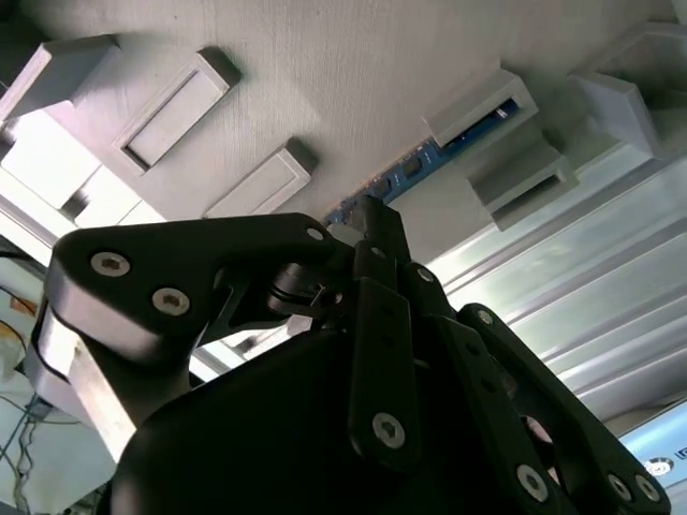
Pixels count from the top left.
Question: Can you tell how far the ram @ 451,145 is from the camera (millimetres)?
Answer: Roughly 161 mm

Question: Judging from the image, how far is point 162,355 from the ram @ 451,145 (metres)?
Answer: Roughly 0.128 m

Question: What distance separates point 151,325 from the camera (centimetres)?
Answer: Roughly 7.2 cm

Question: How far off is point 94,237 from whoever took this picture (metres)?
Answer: Roughly 0.083 m

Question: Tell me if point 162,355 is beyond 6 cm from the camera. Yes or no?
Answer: Yes

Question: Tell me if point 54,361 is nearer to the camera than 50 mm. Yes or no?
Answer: No

